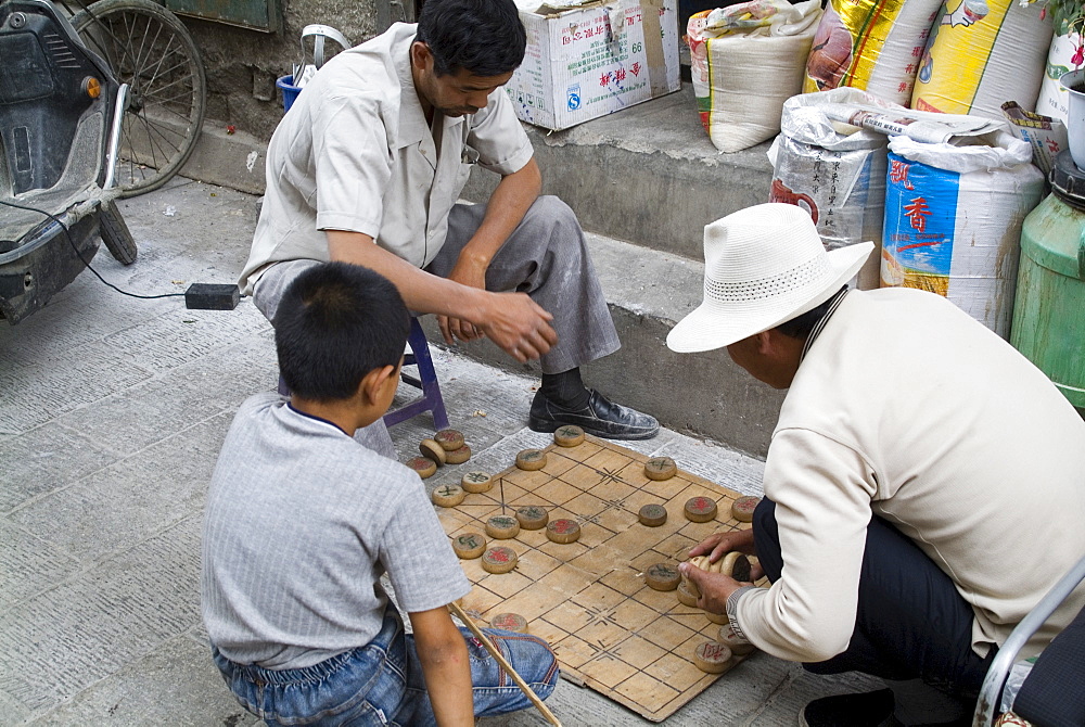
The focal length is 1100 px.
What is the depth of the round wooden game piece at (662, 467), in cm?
310.4
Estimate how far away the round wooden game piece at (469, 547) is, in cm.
277.7
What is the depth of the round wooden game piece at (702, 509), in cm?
287.1
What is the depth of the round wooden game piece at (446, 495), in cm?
300.2
